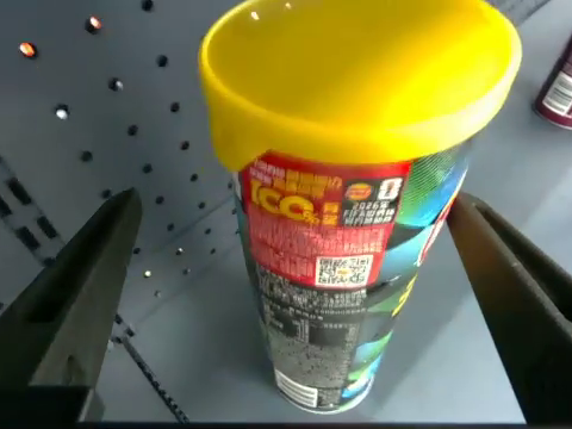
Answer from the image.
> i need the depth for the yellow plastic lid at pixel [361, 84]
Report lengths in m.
Approximately 0.072 m.
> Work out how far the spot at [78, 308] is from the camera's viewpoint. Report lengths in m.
Approximately 0.079 m.
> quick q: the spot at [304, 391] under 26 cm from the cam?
Yes.
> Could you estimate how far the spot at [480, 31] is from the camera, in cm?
Approximately 8.3 cm.
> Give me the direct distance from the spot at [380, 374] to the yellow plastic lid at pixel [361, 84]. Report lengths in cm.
Approximately 20.8 cm.
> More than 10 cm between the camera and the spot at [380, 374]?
Yes.
